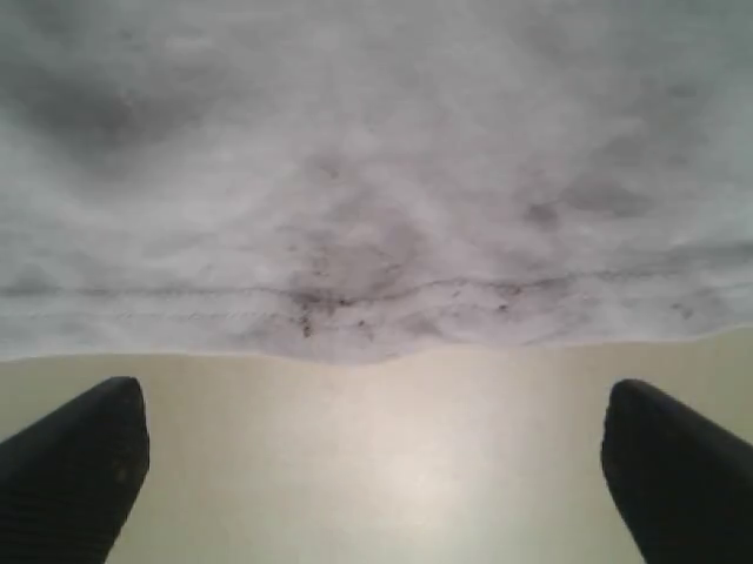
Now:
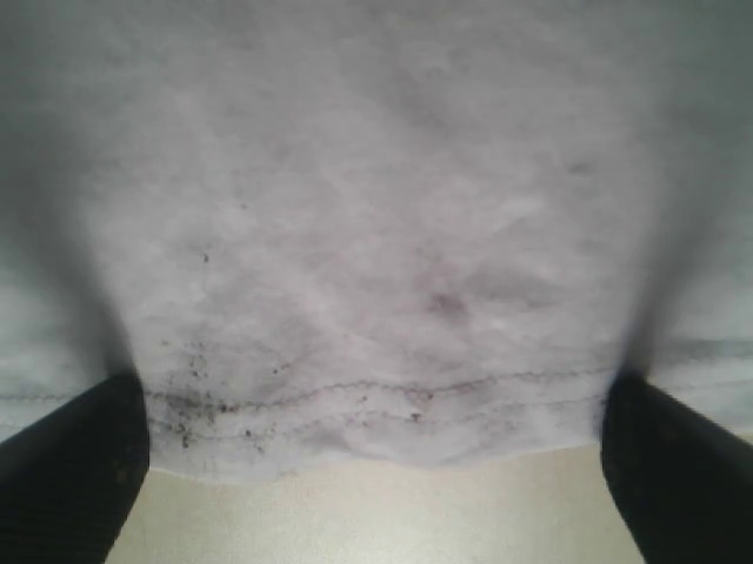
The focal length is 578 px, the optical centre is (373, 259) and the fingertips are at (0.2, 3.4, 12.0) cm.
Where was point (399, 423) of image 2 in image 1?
[487, 313]
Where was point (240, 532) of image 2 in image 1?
[341, 401]
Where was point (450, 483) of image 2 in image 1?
[525, 362]
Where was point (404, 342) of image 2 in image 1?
[499, 246]
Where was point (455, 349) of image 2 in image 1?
[544, 251]
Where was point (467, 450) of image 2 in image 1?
[544, 336]
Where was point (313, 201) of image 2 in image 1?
[431, 125]
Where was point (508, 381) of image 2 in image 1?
[587, 279]
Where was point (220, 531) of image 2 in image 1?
[326, 401]
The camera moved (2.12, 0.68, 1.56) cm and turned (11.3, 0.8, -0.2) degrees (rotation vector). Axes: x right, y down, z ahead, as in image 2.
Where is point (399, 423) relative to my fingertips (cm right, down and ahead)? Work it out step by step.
Same point in image 1: (487, 313)
Lens distortion: small
Corrected for the turn = (487, 313) rotated by (-11.3, -0.8, 0.2) degrees = (483, 432)
Parallax in x = 483 - 399 = 84 px
Pixels from centre = 483 - 373 = 110 px
Depth = (focal length * move right - pixels from centre * move ahead) / parallax = (578 * 2.12 - 110 * 1.56) / 84 = (1225.36 - 171.6) / 84 = 1053.76 / 84 = 12.5 cm
Right of the camera = (x - centre x) * depth / focal length = (399 - 373) * 12.5 / 578 = 0.6 cm
Down from the camera = (y - centre y) * depth / focal length = (423 - 259) * 12.5 / 578 = 3.5 cm
From the fingertips = (right, down, depth) - fingertips = (0.6, 3.5, 12.5) - (0.2, 3.4, 12.0) = (0.4, 0.1, 0.5) cm
If I closed now, would that point be between the fingertips? yes
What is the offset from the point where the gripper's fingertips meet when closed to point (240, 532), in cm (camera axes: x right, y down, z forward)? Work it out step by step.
Same point in image 1: (341, 401)
Lens distortion: small
Corrected for the turn = (341, 401) rotated by (-11.3, -0.8, 0.2) degrees = (330, 530)
Parallax in x = 330 - 240 = 90 px
Pixels from centre = 330 - 373 = -43 px
Depth = (focal length * move right - pixels from centre * move ahead) / parallax = (578 * 2.12 - (-43) * 1.56) / 90 = (1225.36 - (-67.08)) / 90 = 1292.44 / 90 = 14.4 cm
Right of the camera = (x - centre x) * depth / focal length = (240 - 373) * 14.4 / 578 = -3.3 cm
Down from the camera = (y - centre y) * depth / focal length = (532 - 259) * 14.4 / 578 = 6.8 cm
From the fingertips = (right, down, depth) - fingertips = (-3.3, 6.8, 14.4) - (0.2, 3.4, 12.0) = (-3.5, 3.4, 2.4) cm
If I closed now, would that point be between the fingertips? no
